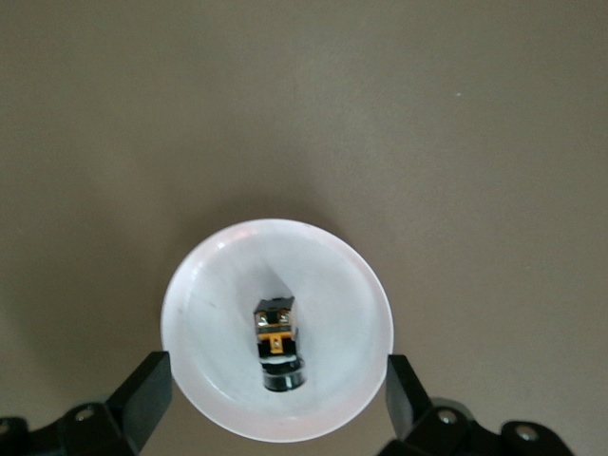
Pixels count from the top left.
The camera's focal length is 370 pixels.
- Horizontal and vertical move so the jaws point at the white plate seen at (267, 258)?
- Left 0.02 metres, up 0.02 metres
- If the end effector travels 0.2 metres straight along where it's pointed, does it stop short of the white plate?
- No
